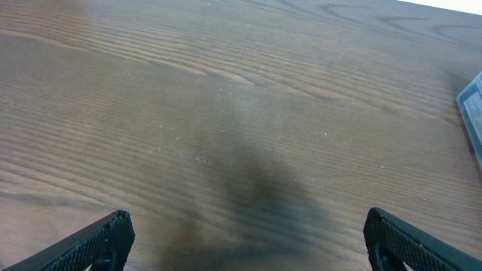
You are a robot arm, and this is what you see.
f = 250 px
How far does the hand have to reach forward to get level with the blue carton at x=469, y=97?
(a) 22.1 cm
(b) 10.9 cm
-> a
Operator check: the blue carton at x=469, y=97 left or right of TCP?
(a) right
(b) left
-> a
